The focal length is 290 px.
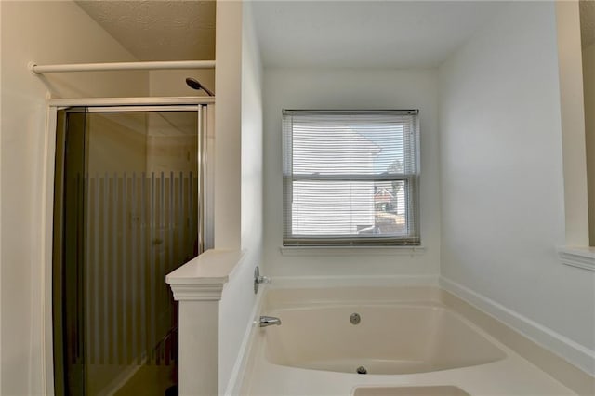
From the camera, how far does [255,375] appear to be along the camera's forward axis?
1.26 m

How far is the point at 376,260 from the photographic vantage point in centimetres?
225

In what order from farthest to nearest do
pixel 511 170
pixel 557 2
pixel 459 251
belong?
pixel 459 251 → pixel 511 170 → pixel 557 2

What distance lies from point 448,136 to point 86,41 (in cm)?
242

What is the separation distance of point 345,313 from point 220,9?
1981mm

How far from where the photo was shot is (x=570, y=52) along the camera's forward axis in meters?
1.21

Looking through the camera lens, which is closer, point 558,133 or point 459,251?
point 558,133

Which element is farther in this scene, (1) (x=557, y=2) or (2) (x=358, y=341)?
(2) (x=358, y=341)

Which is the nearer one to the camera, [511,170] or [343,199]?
[511,170]

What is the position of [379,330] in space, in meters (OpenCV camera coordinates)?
(0.60, 0.96, 2.08)

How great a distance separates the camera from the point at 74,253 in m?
1.34

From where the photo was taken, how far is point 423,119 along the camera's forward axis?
228 cm

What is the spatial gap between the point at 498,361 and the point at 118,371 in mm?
1810

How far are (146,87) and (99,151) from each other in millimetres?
1071

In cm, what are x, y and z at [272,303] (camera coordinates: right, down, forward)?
(-18, 79, 215)

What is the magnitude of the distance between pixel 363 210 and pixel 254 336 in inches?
48.4

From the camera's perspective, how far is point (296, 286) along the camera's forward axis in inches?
86.9

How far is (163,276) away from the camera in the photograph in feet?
4.33

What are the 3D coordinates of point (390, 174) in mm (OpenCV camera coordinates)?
(724, -186, 2246)

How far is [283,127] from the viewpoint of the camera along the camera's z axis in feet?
7.33

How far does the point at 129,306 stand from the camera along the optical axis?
1303 mm

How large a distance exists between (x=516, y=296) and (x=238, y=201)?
4.88ft

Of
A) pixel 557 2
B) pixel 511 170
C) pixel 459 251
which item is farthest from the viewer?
pixel 459 251
